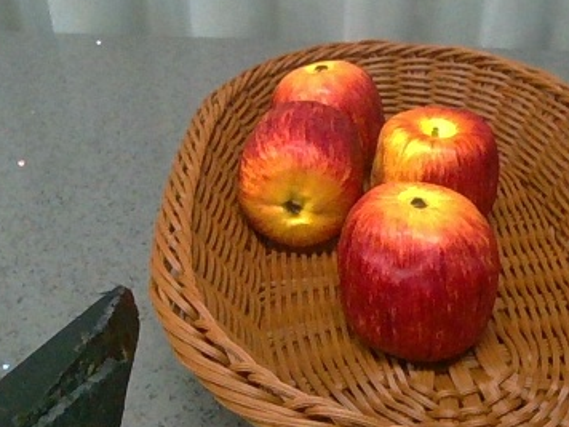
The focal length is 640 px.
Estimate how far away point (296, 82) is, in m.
0.373
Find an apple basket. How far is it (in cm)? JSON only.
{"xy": [558, 405], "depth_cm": 24.8}
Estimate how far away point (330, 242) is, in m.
0.335
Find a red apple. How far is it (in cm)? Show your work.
Position in the image: (417, 248)
Edge pixels: (418, 183), (418, 360)
Size in pixels = 360 − 183 = 177 px
Real size ≈ 7.3 cm
Depth = focal length × real size / size in pixels = 640 × 7.3 / 177 = 26.4 cm
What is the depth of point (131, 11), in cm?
68.1
